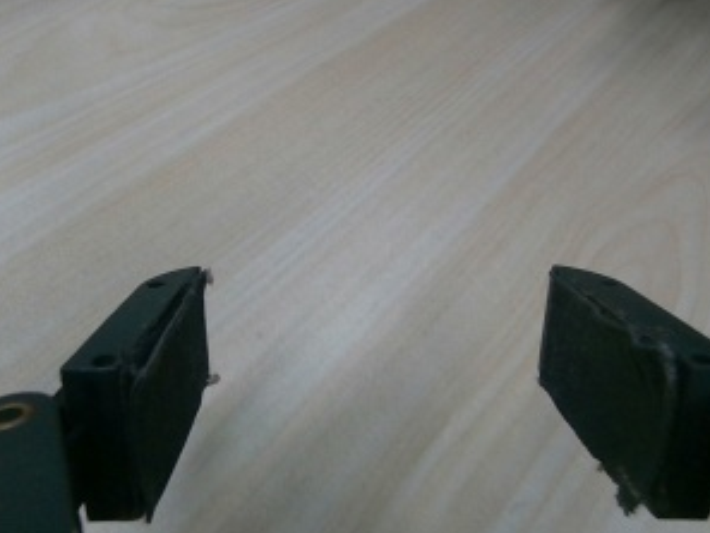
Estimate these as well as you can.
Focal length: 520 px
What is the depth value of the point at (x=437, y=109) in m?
Approx. 0.188 meters

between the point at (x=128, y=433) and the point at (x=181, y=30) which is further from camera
The point at (x=181, y=30)

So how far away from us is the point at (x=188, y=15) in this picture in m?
Approx. 0.198 meters

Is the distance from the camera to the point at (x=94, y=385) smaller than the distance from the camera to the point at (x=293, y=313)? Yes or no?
Yes

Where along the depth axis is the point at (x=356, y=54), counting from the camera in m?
Approx. 0.200 meters

